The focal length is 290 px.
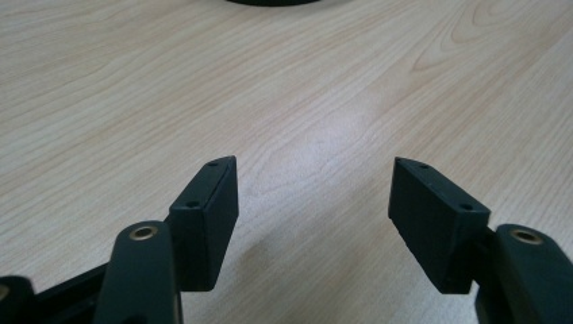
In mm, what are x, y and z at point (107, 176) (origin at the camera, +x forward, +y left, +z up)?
(135, 83, -6)

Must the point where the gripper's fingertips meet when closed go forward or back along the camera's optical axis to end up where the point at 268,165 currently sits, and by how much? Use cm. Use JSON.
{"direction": "forward", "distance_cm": 2.6}

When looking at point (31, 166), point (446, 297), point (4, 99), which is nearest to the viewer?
point (446, 297)

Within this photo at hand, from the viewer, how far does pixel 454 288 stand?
0.073m

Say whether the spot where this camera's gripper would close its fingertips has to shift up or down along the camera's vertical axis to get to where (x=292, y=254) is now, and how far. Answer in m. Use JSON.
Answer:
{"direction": "down", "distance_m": 0.029}

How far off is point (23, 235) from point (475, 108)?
0.225 meters

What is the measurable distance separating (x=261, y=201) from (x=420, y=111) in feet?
0.333

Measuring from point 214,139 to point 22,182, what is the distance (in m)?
0.087

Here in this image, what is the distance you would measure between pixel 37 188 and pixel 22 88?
74 millimetres

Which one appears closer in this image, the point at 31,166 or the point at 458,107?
the point at 31,166

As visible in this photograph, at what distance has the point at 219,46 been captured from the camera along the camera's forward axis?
19.1 cm

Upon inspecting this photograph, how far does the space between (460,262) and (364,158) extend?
0.077 metres

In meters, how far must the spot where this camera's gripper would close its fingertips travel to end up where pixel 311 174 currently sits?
0.024

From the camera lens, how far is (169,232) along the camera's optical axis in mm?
65

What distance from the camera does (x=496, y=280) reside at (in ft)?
0.205

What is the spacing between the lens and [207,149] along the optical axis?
0.474ft

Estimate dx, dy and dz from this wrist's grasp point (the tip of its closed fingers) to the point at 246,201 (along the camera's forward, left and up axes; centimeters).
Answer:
(1.5, 2.7, -1.0)

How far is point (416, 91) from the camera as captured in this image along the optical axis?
0.170 m

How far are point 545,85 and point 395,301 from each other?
16.5cm

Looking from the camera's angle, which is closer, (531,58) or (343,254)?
(343,254)

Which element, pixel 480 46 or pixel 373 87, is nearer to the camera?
pixel 373 87

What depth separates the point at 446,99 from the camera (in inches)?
6.56

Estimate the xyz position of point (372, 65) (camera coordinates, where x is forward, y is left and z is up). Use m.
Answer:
(0.182, -0.053, 0.060)

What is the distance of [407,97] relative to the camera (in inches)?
6.56

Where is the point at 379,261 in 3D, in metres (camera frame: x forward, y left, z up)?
(0.115, -0.036, -0.039)

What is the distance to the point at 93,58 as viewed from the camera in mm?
181

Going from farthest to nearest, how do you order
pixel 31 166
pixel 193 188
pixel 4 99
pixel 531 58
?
pixel 531 58, pixel 4 99, pixel 31 166, pixel 193 188
